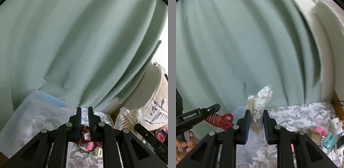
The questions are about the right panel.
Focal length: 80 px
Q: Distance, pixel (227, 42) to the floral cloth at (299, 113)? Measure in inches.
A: 23.3 inches
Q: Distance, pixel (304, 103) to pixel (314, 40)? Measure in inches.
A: 15.0 inches
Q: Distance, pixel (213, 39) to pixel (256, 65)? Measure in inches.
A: 12.7 inches
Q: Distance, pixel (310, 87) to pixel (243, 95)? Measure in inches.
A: 18.0 inches
